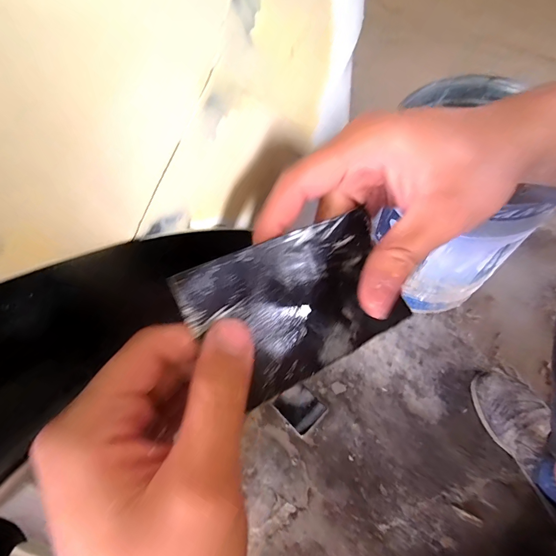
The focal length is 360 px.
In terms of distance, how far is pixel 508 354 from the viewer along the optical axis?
27.60 inches

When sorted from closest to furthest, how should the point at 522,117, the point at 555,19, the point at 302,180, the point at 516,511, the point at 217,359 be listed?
the point at 217,359 → the point at 302,180 → the point at 522,117 → the point at 516,511 → the point at 555,19

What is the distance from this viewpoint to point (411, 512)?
1.942 ft

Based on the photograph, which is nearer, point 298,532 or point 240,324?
point 240,324

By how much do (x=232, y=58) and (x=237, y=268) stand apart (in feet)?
0.300

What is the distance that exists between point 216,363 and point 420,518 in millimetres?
630

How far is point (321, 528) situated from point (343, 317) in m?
0.558

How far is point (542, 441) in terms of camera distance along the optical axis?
567mm

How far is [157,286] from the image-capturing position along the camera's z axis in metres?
0.240

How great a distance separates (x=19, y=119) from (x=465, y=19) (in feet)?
5.322

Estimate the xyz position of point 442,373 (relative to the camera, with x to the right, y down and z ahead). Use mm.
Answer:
(320, 186, 694)

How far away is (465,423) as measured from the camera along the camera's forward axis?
65.2cm

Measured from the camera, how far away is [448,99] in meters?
0.593

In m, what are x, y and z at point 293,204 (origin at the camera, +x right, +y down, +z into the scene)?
(0.007, -0.036, 0.176)

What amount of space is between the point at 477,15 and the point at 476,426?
53.64 inches

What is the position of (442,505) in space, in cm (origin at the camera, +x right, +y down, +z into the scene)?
(27.4, 37.8, 59.4)

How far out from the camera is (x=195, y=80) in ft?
0.461

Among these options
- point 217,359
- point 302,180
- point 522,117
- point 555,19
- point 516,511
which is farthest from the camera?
point 555,19

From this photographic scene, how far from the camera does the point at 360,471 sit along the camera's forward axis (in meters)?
0.624

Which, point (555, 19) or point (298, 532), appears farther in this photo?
point (555, 19)

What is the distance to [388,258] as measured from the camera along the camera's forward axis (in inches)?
6.83

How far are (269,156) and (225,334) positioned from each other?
109 mm

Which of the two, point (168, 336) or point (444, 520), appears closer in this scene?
point (168, 336)
